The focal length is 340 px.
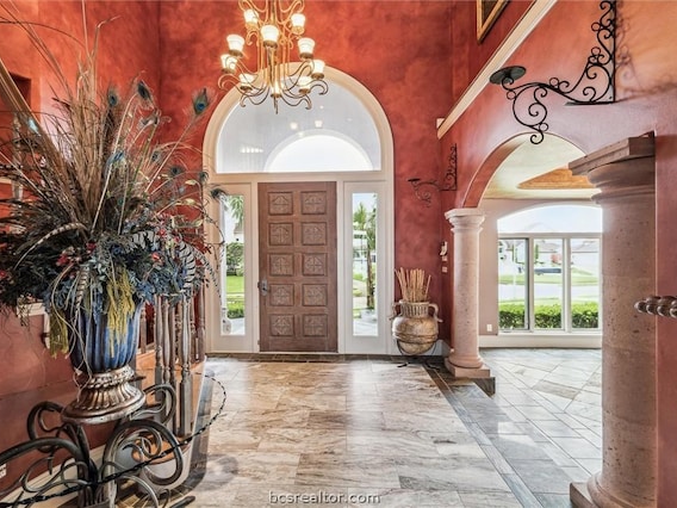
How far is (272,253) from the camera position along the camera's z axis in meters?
4.85

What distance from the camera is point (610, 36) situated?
1.72m

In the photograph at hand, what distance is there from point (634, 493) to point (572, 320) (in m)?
5.04

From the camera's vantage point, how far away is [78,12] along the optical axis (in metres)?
3.57

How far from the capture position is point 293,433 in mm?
2708

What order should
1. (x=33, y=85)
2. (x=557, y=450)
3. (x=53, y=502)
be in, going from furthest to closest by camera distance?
(x=33, y=85) → (x=557, y=450) → (x=53, y=502)

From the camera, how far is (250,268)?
15.9 ft

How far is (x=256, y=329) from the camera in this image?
4.84 meters

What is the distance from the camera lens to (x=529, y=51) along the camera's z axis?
8.09ft

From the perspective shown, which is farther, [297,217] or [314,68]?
[297,217]

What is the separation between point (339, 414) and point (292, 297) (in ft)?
6.85

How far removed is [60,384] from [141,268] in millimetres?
1374

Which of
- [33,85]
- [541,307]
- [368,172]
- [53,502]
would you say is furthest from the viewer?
[541,307]

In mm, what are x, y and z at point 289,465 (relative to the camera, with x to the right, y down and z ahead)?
(-339, 1435, 2312)

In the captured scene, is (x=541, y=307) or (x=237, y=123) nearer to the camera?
(x=237, y=123)

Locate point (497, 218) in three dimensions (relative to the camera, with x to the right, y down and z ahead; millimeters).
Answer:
(2690, -598, 5938)

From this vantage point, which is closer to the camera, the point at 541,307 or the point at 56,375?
the point at 56,375

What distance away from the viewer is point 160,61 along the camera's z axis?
4.89m

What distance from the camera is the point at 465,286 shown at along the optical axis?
3.99 m

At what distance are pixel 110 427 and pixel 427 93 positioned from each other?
5.02 m

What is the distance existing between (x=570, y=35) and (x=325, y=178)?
3.17m

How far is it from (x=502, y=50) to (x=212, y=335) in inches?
183

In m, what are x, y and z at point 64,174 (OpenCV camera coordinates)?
(-0.87, -0.25, 1.06)
